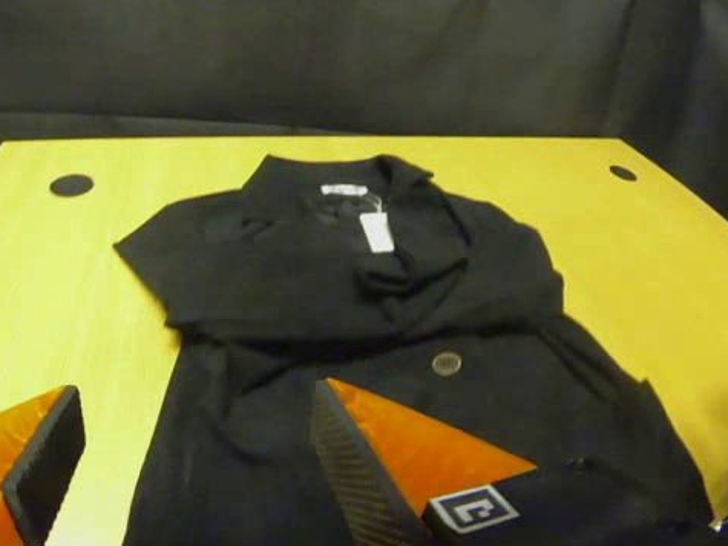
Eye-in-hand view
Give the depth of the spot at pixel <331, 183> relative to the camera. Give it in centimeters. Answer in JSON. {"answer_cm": 53.3}
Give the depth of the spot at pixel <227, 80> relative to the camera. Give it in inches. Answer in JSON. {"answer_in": 26.9}
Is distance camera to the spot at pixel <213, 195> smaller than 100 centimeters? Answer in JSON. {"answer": true}
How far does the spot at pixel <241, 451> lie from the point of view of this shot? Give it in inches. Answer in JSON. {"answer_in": 10.6}
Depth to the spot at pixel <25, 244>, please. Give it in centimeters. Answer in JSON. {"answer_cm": 36.7}
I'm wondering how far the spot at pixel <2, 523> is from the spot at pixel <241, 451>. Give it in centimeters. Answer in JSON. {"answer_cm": 21.4}
